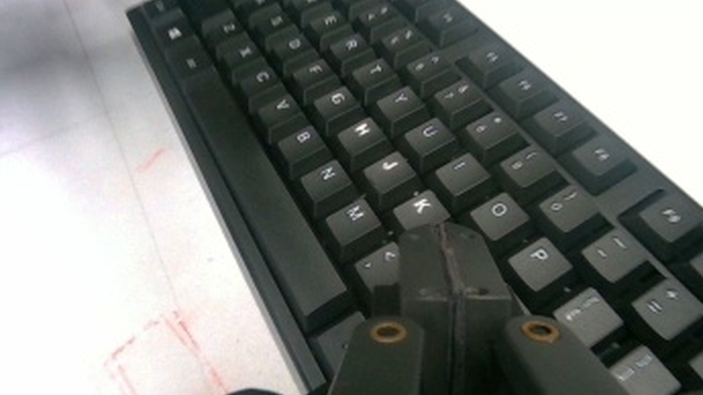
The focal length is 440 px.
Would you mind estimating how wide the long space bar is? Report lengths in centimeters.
1.6cm
